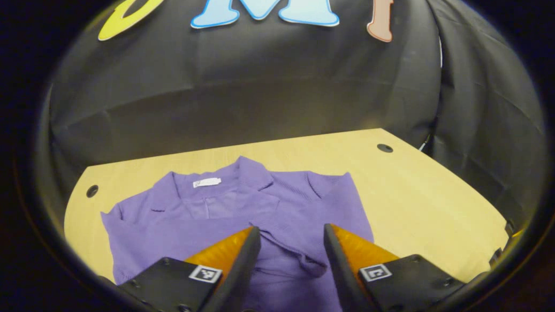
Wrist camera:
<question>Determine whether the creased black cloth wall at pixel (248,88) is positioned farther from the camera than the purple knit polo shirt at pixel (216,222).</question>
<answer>Yes</answer>
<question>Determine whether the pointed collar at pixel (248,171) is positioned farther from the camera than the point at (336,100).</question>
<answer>No</answer>
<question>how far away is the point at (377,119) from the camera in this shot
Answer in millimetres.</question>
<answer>Approx. 558 millimetres</answer>
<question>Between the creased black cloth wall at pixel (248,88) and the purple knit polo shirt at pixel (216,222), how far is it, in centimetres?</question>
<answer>Approx. 34.6 centimetres</answer>
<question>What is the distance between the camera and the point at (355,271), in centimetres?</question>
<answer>Approx. 6.5 centimetres</answer>
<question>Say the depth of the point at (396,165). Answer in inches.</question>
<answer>Approx. 14.4 inches</answer>
